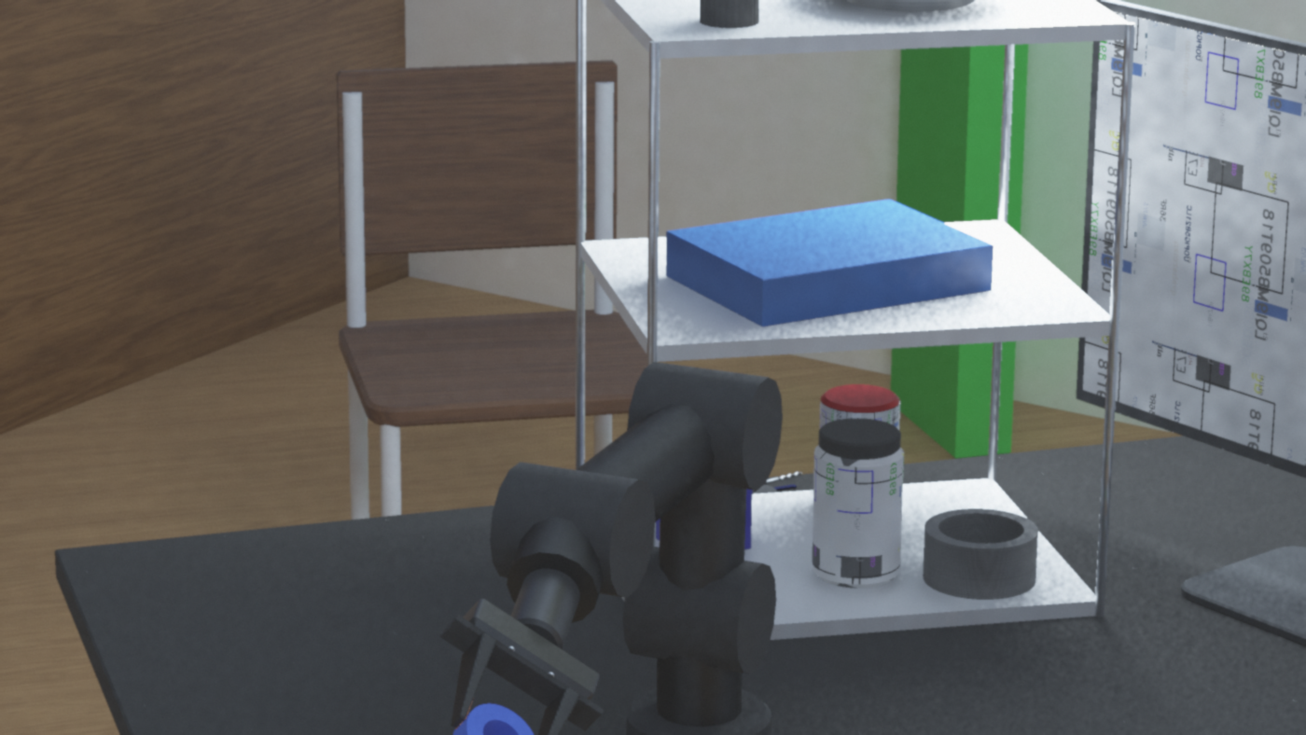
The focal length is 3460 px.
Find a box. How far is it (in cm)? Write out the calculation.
Position in the image: (828, 262)
Edge pixels: (681, 283), (983, 240)
Apparent size = √((983 - 681)² + (283 - 240)²) = 305 px
Physical size ≈ 26.7 cm
Depth = focal length × physical size / apparent size = 3460 × 26.7 / 305 = 302.9 cm
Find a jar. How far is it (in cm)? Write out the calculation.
Position in the image: (857, 503)
Edge pixels: (855, 588), (860, 418)
Apparent size = √((860 - 855)² + (588 - 418)²) = 170 px
Physical size ≈ 15.0 cm
Depth = focal length × physical size / apparent size = 3460 × 15.0 / 170 = 305.3 cm
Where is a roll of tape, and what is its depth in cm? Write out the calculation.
Position in the image: (979, 553)
Edge pixels: (923, 552), (1036, 555)
Apparent size = √((1036 - 923)² + (555 - 552)²) = 113 px
Physical size ≈ 9.9 cm
Depth = focal length × physical size / apparent size = 3460 × 9.9 / 113 = 303.1 cm
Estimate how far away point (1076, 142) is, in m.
6.147
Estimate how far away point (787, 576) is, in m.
3.084
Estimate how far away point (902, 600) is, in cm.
303.3
